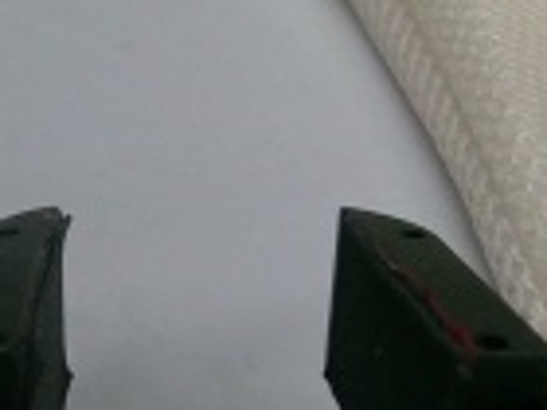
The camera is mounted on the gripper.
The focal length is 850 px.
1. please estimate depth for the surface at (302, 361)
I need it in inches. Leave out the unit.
6.3
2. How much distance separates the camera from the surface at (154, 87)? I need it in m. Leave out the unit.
0.197
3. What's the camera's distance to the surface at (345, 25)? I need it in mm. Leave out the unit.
225
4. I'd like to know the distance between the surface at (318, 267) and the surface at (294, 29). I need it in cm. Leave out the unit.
7.3
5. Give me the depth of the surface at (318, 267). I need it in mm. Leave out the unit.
175
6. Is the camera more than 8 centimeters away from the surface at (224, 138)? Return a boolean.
true
